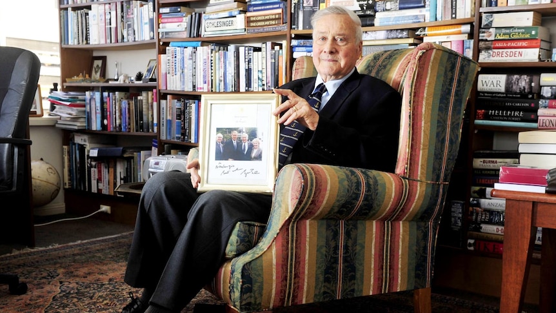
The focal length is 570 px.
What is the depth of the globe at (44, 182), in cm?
366.4
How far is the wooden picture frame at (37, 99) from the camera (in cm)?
380.7
